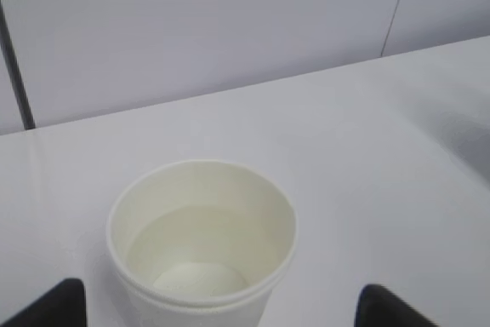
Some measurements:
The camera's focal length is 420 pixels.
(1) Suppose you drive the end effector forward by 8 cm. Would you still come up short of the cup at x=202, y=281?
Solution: Yep.
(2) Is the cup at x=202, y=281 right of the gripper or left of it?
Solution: Left.
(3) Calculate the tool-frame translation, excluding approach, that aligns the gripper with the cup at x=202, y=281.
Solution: Left 1.2 cm / down 5.8 cm.
